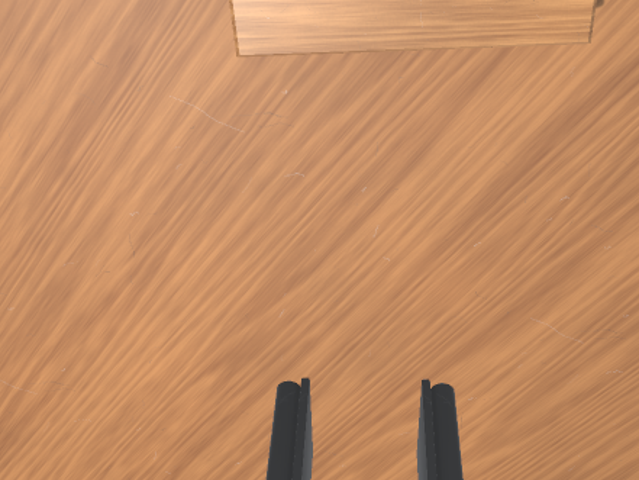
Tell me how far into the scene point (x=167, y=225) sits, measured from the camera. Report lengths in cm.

35 cm

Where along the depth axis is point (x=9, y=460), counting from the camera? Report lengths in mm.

455 mm

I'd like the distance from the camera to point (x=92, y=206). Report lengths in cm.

35 cm

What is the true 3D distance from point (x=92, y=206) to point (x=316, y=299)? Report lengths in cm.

10 cm

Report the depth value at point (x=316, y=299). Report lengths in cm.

38 cm

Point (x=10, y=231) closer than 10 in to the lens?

Nope

